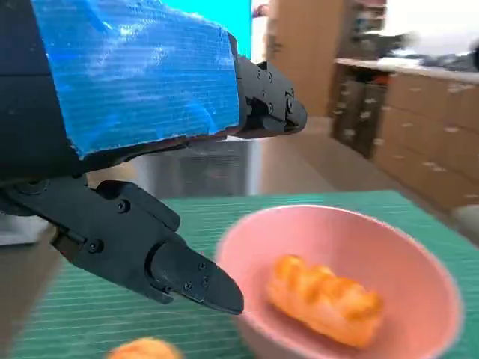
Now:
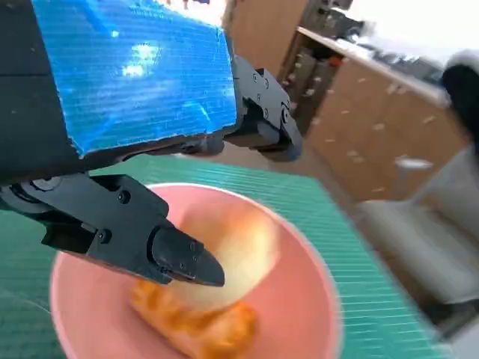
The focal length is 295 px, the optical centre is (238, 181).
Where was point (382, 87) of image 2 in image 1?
[442, 90]
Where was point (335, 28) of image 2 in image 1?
[375, 49]
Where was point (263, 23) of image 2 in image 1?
[302, 65]
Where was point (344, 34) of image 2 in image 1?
[386, 52]
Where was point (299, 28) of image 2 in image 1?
[337, 60]
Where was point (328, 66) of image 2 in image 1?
[378, 86]
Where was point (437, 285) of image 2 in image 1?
out of view
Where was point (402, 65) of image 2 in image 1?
[460, 63]
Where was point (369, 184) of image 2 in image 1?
[458, 192]
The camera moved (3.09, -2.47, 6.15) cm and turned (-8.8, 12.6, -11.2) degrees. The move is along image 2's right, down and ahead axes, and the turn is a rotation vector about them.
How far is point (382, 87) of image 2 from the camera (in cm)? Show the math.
In image 1: (442, 90)
Lens distortion: small
Without the rotation = (442, 90) rotated by (8.8, -12.6, 11.2) degrees = (381, 86)
Shift in x = 381 − 382 = -1 px, too small to triangulate
Depth by eye ≈ 202.9 cm
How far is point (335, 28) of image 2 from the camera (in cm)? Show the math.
In image 1: (375, 49)
Lens distortion: small
Without the rotation = (375, 49) rotated by (8.8, -12.6, 11.2) degrees = (336, 28)
Shift in x = 336 − 335 = 1 px, too small to triangulate
Depth by eye ≈ 294.1 cm
